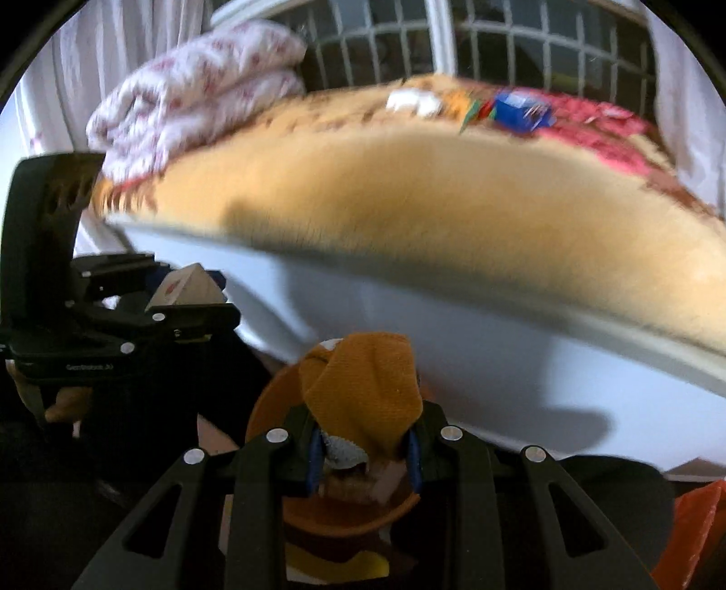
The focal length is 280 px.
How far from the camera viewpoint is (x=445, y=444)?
73mm

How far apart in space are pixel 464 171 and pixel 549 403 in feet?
0.831

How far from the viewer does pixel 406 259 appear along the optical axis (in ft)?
0.556

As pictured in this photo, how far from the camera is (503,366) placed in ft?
0.786

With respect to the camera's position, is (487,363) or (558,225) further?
(487,363)

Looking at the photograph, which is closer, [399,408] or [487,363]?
[399,408]

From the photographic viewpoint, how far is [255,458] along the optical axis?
0.066 m

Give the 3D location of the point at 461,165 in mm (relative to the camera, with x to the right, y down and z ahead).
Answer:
(63, -98, 158)

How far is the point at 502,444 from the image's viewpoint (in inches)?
16.06

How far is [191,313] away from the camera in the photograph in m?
0.131

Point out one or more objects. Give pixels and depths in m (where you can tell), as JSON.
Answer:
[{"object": "folded flowery quilt", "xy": [199, 86]}, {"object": "mustard-yellow cloth", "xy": [363, 386], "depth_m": 0.089}, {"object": "orange bowl", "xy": [354, 513], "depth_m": 0.378}]

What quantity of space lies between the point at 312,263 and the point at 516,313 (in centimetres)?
16.0

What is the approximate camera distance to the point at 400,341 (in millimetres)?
100

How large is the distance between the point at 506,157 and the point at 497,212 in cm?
7.5

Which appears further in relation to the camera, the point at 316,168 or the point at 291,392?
the point at 291,392

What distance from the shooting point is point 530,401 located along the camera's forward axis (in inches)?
10.46

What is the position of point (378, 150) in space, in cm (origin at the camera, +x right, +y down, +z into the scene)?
(1.0, -12.9, 19.4)

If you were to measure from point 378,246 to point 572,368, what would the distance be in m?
0.191
